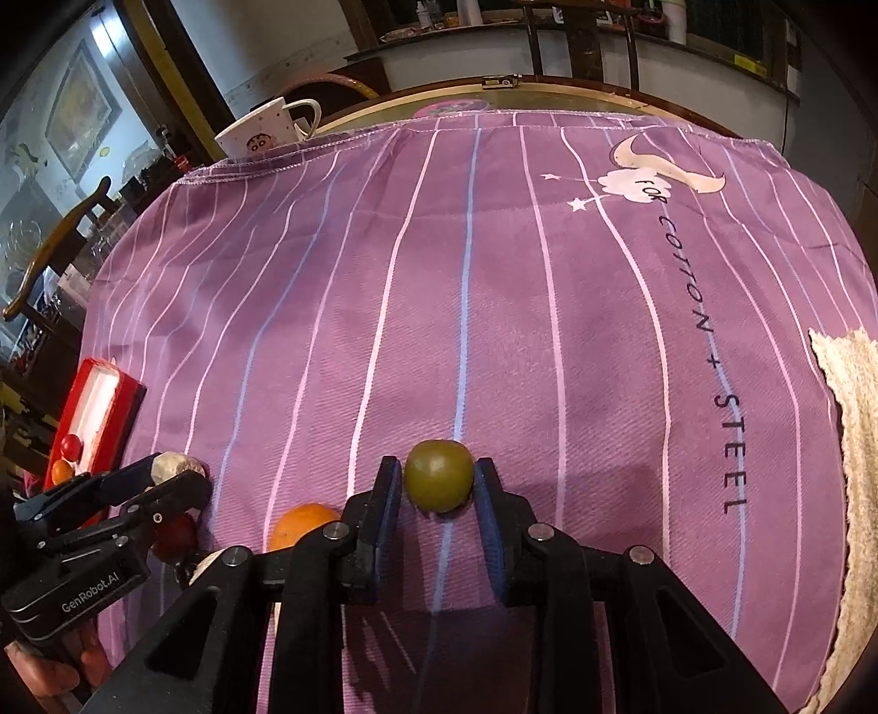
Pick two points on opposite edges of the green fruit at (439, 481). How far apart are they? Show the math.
True span ≈ 2.8 cm
Edges: (439, 439), (439, 516)
Apparent span = 516 − 439 = 77 px
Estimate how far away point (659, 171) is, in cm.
17.3
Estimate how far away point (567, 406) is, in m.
0.126
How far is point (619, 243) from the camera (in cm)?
15.2
